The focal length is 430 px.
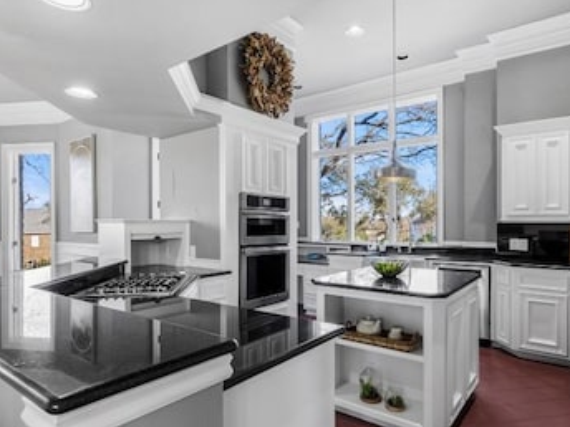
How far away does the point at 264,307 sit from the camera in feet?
12.8

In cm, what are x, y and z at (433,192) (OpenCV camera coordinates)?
(193, -25, 544)

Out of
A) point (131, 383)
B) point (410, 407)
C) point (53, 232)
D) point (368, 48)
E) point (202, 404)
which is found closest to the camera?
point (131, 383)

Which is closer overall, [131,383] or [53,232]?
[131,383]

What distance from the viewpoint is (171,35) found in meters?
2.05

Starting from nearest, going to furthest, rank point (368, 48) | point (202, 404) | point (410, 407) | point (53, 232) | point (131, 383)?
point (131, 383) → point (202, 404) → point (410, 407) → point (368, 48) → point (53, 232)

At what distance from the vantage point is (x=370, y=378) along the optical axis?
8.71 ft

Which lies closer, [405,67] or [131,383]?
[131,383]

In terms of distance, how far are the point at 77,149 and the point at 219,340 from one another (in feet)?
19.1

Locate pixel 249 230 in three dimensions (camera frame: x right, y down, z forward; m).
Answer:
(-0.30, 0.17, 3.82)

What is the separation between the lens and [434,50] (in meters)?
4.82

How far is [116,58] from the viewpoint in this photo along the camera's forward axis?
7.74ft

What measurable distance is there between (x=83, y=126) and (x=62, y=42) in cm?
414

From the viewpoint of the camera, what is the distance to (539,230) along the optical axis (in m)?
4.02

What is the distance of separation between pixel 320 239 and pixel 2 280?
4.97m

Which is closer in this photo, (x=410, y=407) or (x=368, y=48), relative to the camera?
(x=410, y=407)

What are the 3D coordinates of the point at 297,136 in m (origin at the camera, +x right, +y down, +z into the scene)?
(0.14, -0.74, 4.35)

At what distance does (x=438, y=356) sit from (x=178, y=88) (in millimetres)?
2257

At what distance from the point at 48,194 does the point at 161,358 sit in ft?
21.0

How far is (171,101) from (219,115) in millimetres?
575

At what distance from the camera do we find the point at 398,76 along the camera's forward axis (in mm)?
5560

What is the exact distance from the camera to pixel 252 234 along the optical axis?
3.85 m

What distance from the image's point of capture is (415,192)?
5.62 metres
